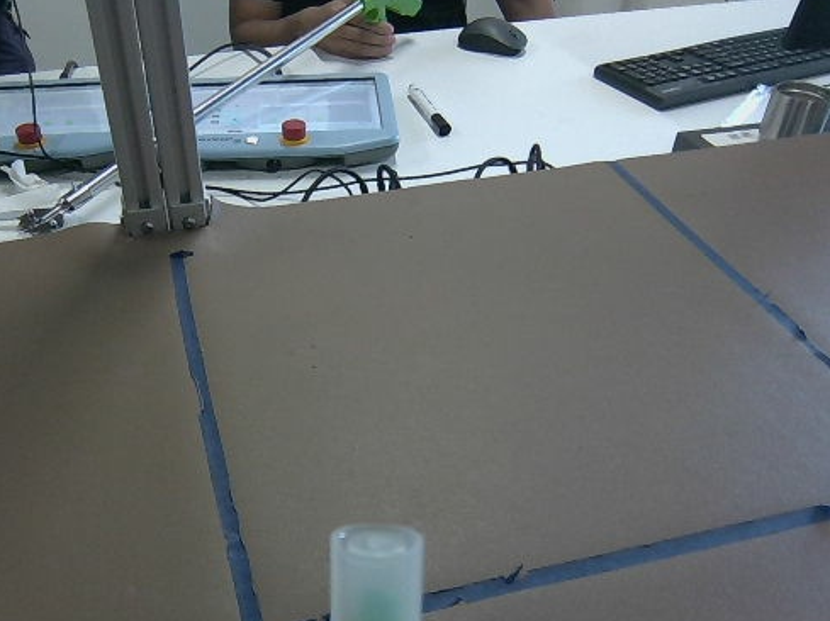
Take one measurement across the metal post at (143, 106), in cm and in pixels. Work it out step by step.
True size ≈ 6.0 cm
Edges: (107, 112), (191, 100)
Size in pixels = √((191 − 107)² + (112 − 100)²) = 85 px
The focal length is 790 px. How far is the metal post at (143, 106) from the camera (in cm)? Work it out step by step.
Depth = focal length × true size / size in pixels = 790 × 6.0 / 85 = 55.8 cm
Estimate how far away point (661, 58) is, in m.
1.141
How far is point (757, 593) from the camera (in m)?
0.380
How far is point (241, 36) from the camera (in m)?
1.386
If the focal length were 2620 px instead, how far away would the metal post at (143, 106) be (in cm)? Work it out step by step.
Depth = focal length × true size / size in pixels = 2620 × 6.0 / 85 = 184.9 cm
